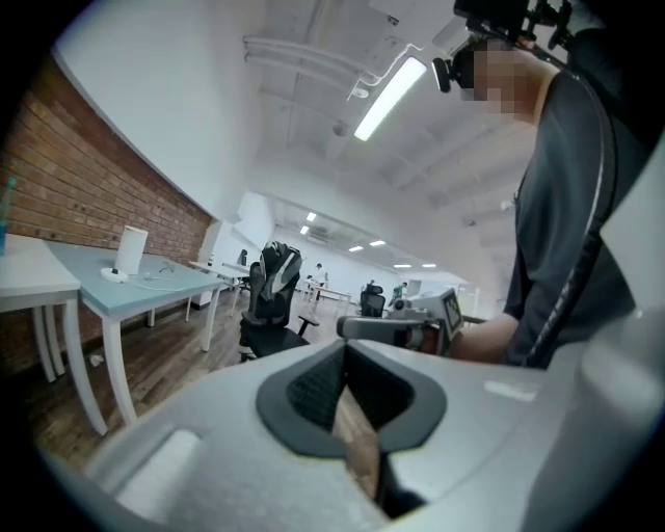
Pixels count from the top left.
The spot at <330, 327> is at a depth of 3.454 m.
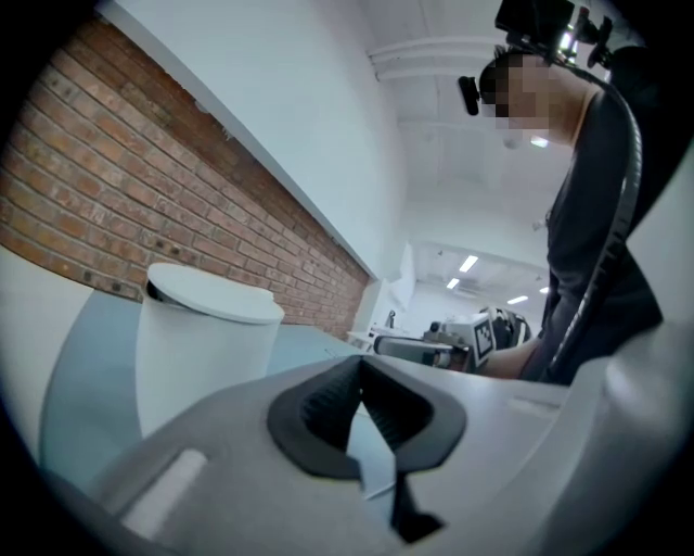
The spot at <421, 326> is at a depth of 4.912 m.
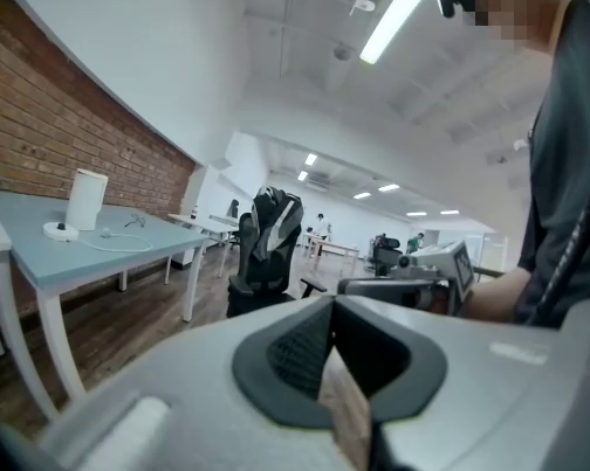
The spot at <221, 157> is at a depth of 2.113 m.
